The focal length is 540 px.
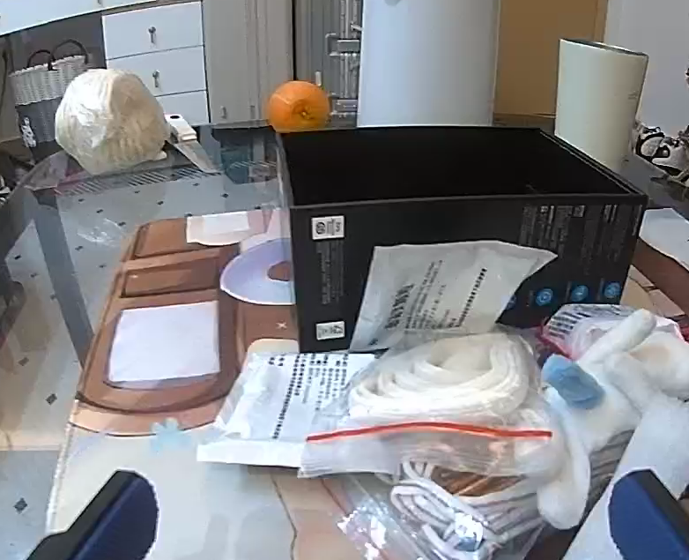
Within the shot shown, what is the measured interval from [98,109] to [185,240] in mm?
212

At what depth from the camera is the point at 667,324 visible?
209mm

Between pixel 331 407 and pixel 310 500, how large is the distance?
40 mm

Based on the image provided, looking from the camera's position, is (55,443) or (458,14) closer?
(55,443)

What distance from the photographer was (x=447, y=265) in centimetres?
20.2

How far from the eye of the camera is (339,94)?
1805mm

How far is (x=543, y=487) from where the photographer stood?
0.138 meters

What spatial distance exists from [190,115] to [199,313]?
1674mm

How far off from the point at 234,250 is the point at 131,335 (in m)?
0.099

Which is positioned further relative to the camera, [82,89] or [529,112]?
[529,112]

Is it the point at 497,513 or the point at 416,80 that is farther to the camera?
the point at 416,80

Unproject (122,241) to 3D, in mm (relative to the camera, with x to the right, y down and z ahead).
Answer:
(-162, -30, 369)

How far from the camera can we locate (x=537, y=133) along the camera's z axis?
32.2 cm

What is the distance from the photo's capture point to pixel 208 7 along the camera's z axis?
1.578 metres

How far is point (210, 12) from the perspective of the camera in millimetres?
1590

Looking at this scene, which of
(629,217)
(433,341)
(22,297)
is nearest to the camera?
(433,341)

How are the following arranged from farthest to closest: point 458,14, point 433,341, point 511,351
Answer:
point 458,14, point 433,341, point 511,351

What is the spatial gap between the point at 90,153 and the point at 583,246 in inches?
17.42

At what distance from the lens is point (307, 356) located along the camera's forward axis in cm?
23.6

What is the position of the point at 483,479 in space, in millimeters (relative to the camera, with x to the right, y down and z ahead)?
(44, 64, 162)

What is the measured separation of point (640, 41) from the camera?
2.009 metres

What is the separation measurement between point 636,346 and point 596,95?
33.0 centimetres

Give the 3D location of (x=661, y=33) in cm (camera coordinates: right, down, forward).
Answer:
(132.6, -109.1, 185.8)
